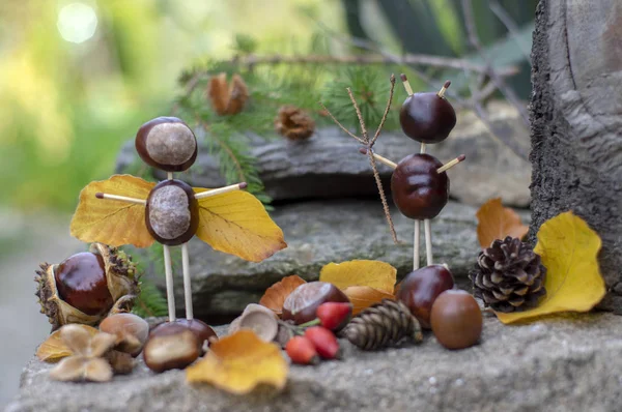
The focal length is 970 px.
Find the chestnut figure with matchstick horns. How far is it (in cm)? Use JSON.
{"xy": [416, 168], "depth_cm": 51.8}
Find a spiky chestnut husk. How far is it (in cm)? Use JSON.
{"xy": [114, 283], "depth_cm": 53.9}
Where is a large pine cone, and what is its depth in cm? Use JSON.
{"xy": [509, 276], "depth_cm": 50.6}
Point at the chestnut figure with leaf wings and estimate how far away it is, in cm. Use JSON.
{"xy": [174, 208], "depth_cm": 49.9}
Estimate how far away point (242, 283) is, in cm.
65.6
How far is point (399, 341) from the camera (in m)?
0.493
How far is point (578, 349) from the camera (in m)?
0.463
